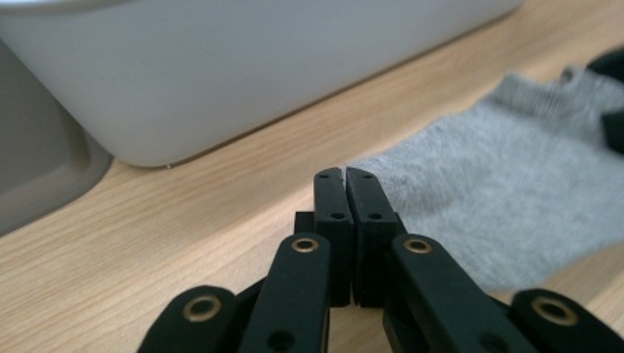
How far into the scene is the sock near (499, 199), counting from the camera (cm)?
Close to 11.5 centimetres.
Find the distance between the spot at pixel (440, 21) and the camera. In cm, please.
Approximately 18.4 centimetres.
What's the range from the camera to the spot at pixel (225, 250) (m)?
0.124 metres, roughly.
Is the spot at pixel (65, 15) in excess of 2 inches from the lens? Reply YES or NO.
YES
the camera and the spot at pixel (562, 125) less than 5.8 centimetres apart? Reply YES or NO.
NO
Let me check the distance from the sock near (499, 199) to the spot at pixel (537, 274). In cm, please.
The distance is about 3.0 centimetres.
